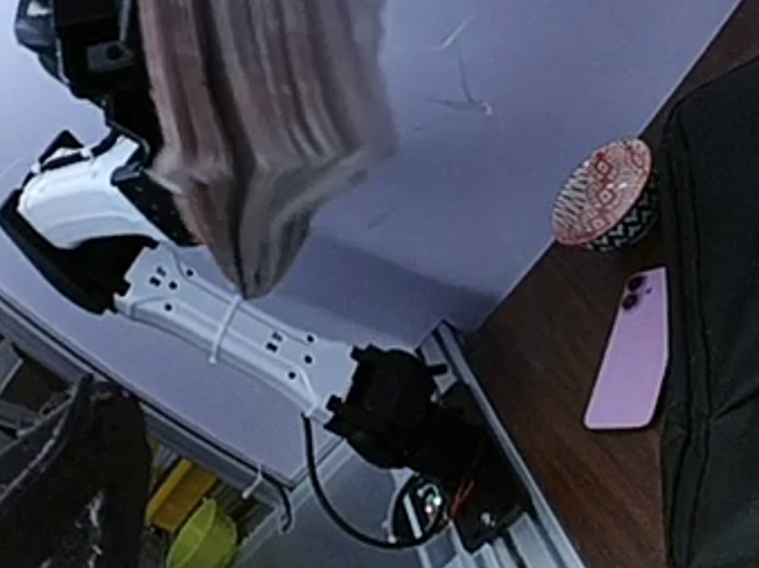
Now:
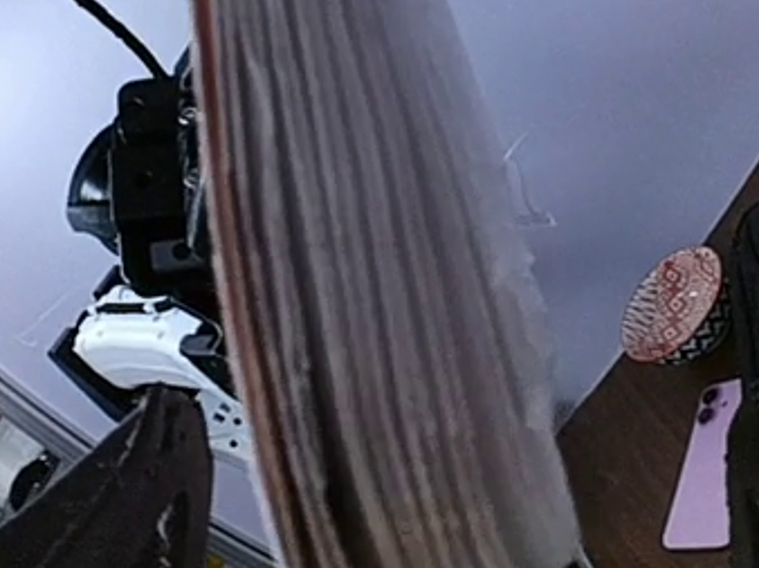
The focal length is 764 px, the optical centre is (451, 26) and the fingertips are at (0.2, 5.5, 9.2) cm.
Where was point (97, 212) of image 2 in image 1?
[41, 24]
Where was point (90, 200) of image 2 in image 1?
[36, 16]
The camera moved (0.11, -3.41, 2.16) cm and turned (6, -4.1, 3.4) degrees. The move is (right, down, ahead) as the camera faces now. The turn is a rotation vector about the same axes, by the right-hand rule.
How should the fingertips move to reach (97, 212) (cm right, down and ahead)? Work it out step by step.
Match in image 1: (41, 24)
Lens distortion: too large to triangulate
Estimated depth: about 29.0 cm
Right of the camera: about -14.8 cm
Down from the camera: about 7.8 cm
From the fingertips = (right, down, depth) - fingertips = (-14.8, 7.8, 29.0) - (0.2, 5.5, 9.2) = (-15.0, 2.3, 19.8) cm
Would closing now pinch that exact spot? no
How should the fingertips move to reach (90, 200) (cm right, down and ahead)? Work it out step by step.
Match in image 1: (36, 16)
Lens distortion: too large to triangulate
Estimated depth: about 29.1 cm
Right of the camera: about -15.2 cm
Down from the camera: about 7.3 cm
From the fingertips = (right, down, depth) - fingertips = (-15.2, 7.3, 29.1) - (0.2, 5.5, 9.2) = (-15.4, 1.8, 19.9) cm
Would closing now pinch that exact spot? no
